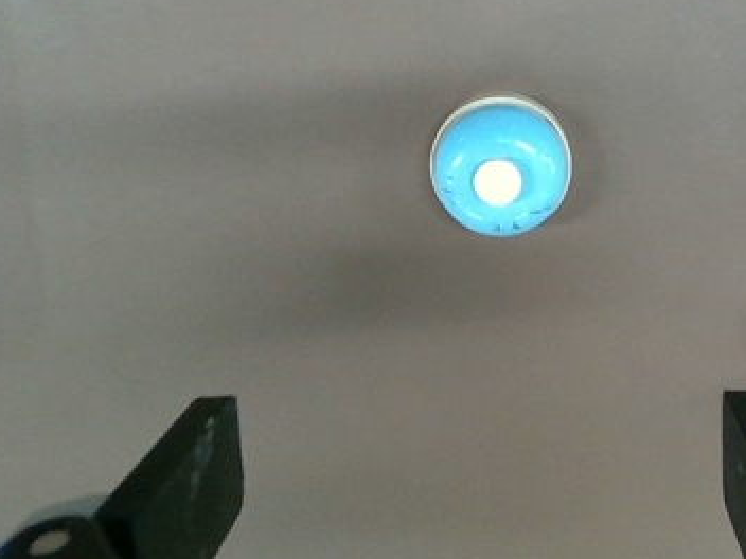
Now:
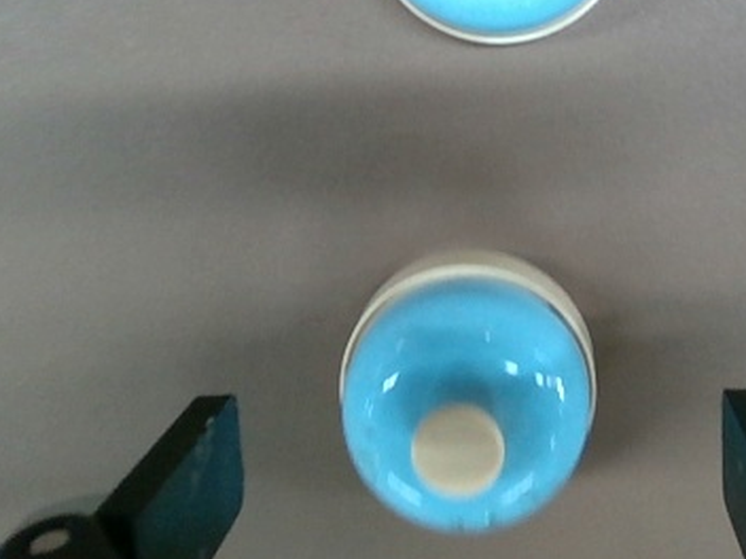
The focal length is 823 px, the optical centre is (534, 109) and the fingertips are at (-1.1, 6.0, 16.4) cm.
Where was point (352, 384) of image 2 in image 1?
[439, 160]
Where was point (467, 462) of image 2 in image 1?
[503, 191]
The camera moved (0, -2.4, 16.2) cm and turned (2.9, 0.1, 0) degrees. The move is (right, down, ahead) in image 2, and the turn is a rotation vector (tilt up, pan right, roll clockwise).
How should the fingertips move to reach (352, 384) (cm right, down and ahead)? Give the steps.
Same point in image 1: (439, 160)
Lens distortion: small
Without the rotation = (439, 160) rotated by (-2.9, -0.1, 0) degrees = (437, 202)
Parallax in y = 202 - 384 = -182 px
Pixels from centre = 202 - 109 = 93 px
Depth = (focal length · move down - pixels from centre · move ahead) / parallax = (823 · (-2.4) - 93 · 16.2) / (-182) = (-1975.2 - 1506.6) / (-182) = -3481.8 / (-182) = 19.1 cm
Right of the camera = (x - centre x) · depth / focal length = (352 - 534) · 19.1 / 823 = -4.2 cm
Down from the camera = (y - centre y) · depth / focal length = (384 - 109) · 19.1 / 823 = 6.4 cm
Offset = (right, down, depth) - fingertips = (-4.2, 6.4, 19.1) - (-1.1, 6.0, 16.4) = (-3.1, 0.4, 2.7) cm
Would closing now pinch that exact spot? no
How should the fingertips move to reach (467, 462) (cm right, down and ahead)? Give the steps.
Same point in image 1: (503, 191)
Lens distortion: small
Without the rotation = (503, 191) rotated by (-2.9, -0.1, 0) degrees = (501, 233)
Parallax in y = 233 - 462 = -229 px
Pixels from centre = 233 - 109 = 124 px
Depth = (focal length · move down - pixels from centre · move ahead) / parallax = (823 · (-2.4) - 124 · 16.2) / (-229) = (-1975.2 - 2008.8) / (-229) = -3984 / (-229) = 17.4 cm
Right of the camera = (x - centre x) · depth / focal length = (467 - 534) · 17.4 / 823 = -1.4 cm
Down from the camera = (y - centre y) · depth / focal length = (462 - 109) · 17.4 / 823 = 7.5 cm
Offset = (right, down, depth) - fingertips = (-1.4, 7.5, 17.4) - (-1.1, 6.0, 16.4) = (-0.3, 1.5, 1.0) cm
Would closing now pinch that exact spot? maybe
